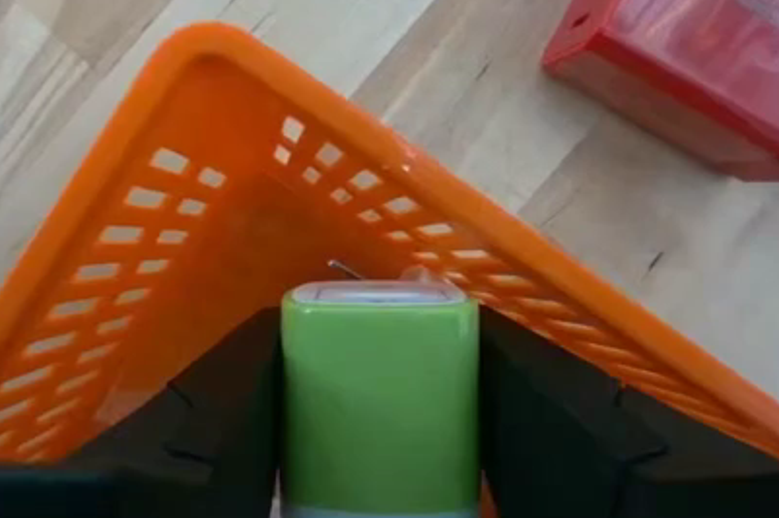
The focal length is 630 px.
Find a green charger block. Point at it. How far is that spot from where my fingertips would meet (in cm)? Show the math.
Where the fingertips would meet: at (378, 329), depth ≈ 11.0 cm
Green charger block: at (377, 336), depth ≈ 8.1 cm
Ahead = object depth − fingertip depth = 8.1 − 11.0 = -2.9 cm
Right of the fingertips ≈ -0.3 cm
Down from the fingertips ≈ -0.4 cm
Total distance = √(ahead² + right² + down²) = √((-2.9)² + (-0.3)² + (-0.4)²) = 2.9 cm
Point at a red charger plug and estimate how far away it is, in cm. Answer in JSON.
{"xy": [745, 16], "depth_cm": 11.5}
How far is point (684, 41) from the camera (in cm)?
11.6
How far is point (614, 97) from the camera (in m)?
0.13
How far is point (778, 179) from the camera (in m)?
0.13
